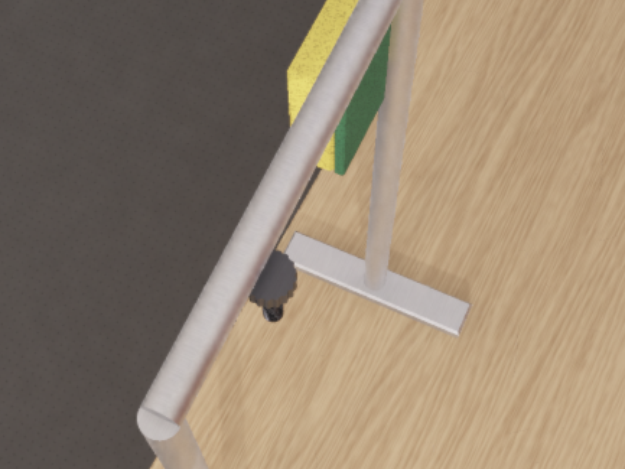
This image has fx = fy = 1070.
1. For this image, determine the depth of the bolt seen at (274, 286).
45.3 centimeters
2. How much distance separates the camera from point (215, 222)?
168.5 centimeters
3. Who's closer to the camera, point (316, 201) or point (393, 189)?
Point (393, 189)
